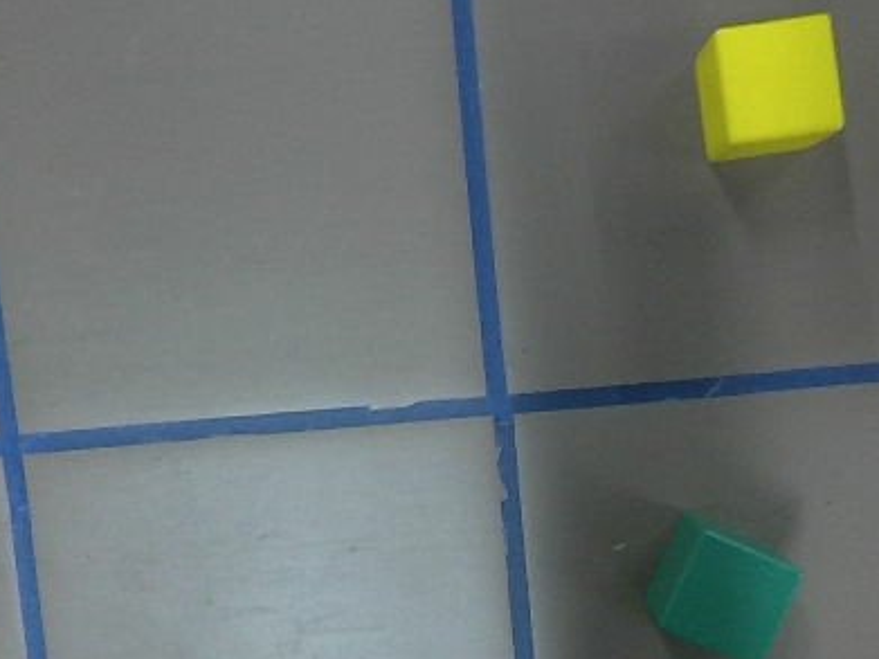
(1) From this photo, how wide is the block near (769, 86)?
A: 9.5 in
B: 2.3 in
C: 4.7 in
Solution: B
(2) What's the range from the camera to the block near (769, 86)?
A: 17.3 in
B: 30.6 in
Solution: A
